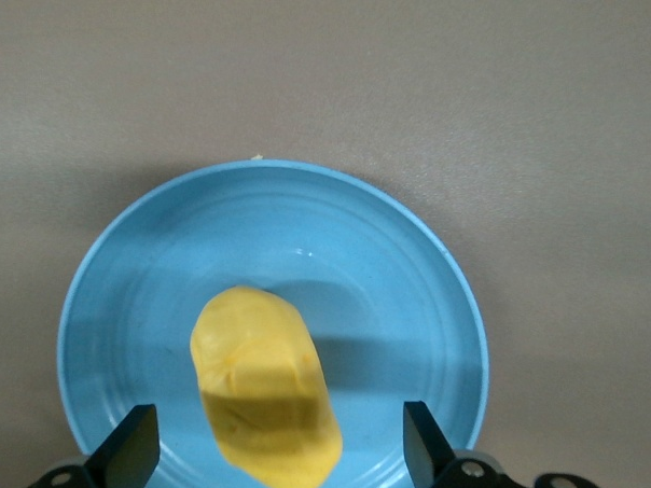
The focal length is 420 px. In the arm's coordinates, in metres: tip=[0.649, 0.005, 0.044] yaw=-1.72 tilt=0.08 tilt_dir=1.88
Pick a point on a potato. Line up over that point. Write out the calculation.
Potato: at (266, 390)
Spot straight below the gripper: (281, 412)
Gap right in the image ≈ -0.005 m
Gap up in the image ≈ 0.012 m
Image right, in the arm's axes = (cos(yaw), sin(yaw)) = (cos(-1.72), sin(-1.72)) = (-0.149, -0.989)
Image up, in the arm's axes = (-sin(yaw), cos(yaw)) = (0.989, -0.149)
Move = gap right · image right + gap up · image up = -0.005 · (-0.149, -0.989) + 0.012 · (0.989, -0.149) = (0.013, 0.003) m
New position = tip + move = (0.649, 0.005) + (0.013, 0.003) = (0.662, 0.008) m
Length of the move = √(0.013² + 0.003²) = 0.013 m
Lined up before the move (within 0.02 m)? 0.013 < 0.02, so yes
